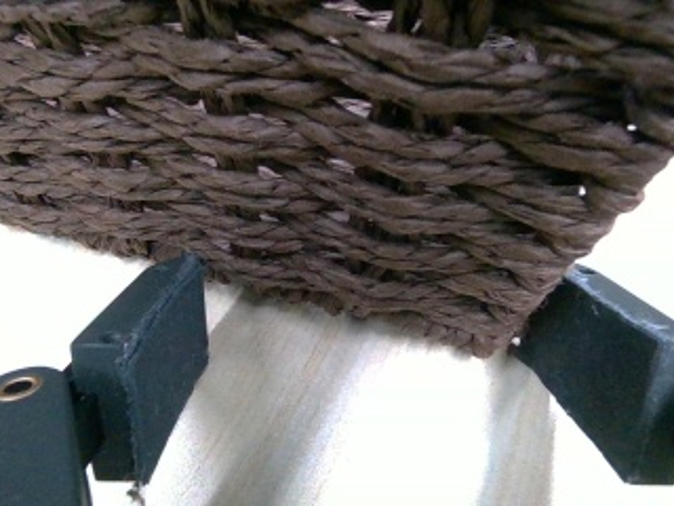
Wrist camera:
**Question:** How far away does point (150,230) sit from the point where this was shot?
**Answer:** around 9.5 centimeters

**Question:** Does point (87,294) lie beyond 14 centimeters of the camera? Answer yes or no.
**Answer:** no

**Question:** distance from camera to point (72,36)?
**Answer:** around 6.4 centimeters

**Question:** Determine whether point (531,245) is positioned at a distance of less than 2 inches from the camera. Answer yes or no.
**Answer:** no

